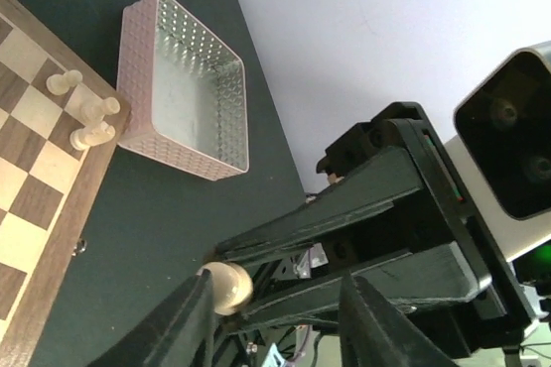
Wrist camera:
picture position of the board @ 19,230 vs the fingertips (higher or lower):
higher
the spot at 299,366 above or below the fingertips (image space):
below
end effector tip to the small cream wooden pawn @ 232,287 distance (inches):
0.7
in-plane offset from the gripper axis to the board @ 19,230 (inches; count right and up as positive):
-6.8, -3.2
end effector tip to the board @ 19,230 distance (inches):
9.3
